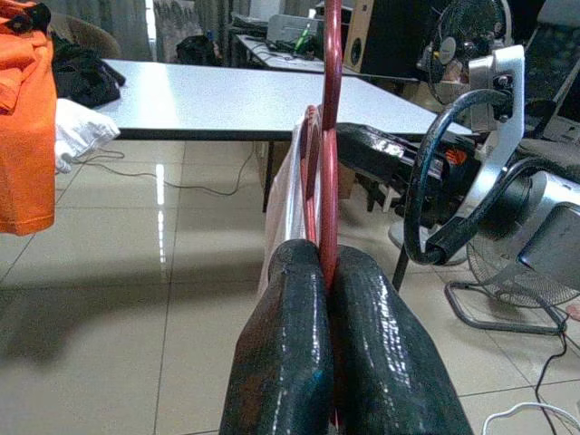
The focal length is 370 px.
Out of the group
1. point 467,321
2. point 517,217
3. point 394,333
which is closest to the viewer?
point 394,333

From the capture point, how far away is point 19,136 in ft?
1.864

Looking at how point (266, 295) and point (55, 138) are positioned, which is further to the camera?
point (55, 138)

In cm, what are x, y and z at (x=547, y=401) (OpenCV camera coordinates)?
(74.0, 53.1, 105.9)

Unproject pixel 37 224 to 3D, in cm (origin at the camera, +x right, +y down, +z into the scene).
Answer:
(-43.0, 0.9, 61.5)

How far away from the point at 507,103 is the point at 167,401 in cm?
99.2

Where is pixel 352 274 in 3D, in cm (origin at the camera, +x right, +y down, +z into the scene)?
(1.2, 1.1, 7.4)

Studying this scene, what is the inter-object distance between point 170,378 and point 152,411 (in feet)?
0.299

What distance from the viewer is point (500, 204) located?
0.207 metres

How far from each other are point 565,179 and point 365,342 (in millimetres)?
208

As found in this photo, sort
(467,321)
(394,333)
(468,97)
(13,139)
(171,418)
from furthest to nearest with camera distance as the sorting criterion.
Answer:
(467,321) > (171,418) > (13,139) > (468,97) > (394,333)

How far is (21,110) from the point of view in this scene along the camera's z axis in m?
0.579

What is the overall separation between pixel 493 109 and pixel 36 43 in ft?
2.571

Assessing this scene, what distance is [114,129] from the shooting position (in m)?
0.646

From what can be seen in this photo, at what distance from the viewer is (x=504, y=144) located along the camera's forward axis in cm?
19.1

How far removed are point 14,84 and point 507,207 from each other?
27.98 inches

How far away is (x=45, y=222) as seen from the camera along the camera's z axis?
62.0 centimetres

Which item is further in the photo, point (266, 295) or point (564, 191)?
point (564, 191)

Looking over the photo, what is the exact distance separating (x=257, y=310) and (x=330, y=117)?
1.66 inches

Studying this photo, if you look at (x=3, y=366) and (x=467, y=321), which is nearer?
(x=3, y=366)

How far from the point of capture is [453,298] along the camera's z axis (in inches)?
53.31

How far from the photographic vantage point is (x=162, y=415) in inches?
34.96

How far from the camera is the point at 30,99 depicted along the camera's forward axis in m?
0.592
